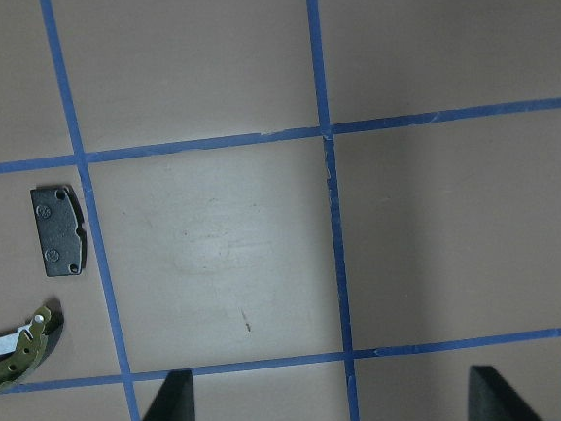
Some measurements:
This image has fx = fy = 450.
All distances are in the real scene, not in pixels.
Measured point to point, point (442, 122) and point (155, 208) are 29.2 cm apart.
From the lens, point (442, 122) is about 42.7 cm away.
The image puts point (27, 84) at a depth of 42.9 cm.
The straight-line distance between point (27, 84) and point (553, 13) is 49.0 cm.
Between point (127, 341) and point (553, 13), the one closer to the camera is point (553, 13).
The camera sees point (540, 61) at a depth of 41.3 cm.
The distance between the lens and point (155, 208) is 45.2 cm.
